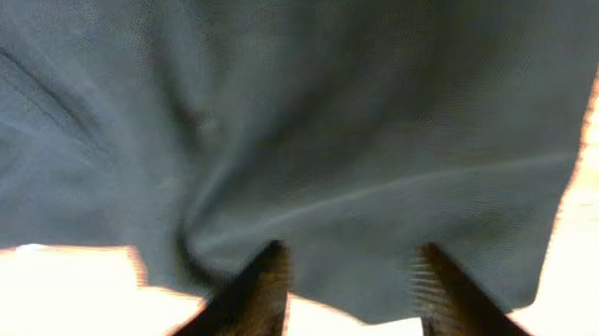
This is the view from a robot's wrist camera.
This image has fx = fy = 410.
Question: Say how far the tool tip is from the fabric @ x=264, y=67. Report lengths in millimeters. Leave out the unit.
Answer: 80

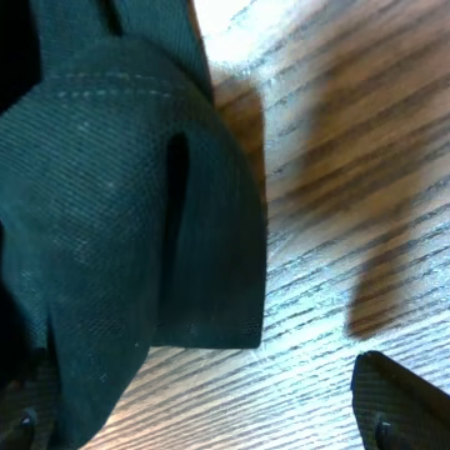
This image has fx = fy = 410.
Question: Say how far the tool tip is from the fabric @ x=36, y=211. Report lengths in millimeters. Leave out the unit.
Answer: 52

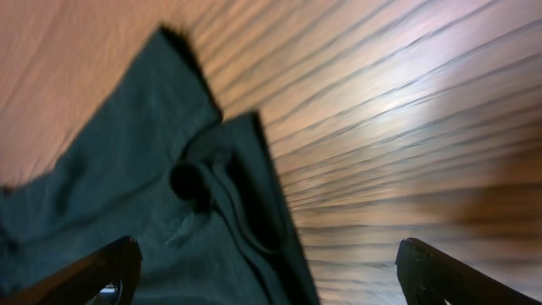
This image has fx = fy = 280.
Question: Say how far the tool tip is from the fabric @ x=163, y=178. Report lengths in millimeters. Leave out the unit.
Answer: 129

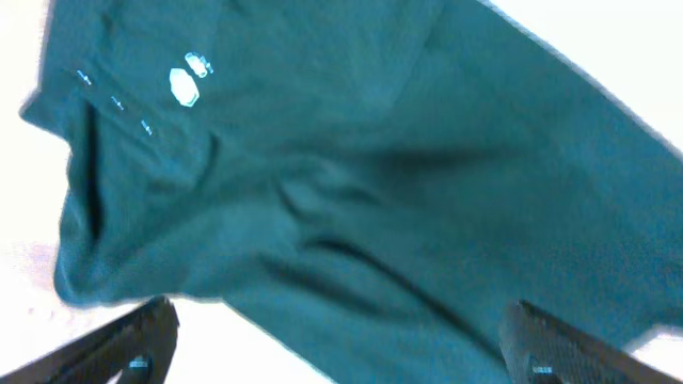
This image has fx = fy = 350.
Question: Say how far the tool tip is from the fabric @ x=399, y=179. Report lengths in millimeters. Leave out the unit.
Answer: 197

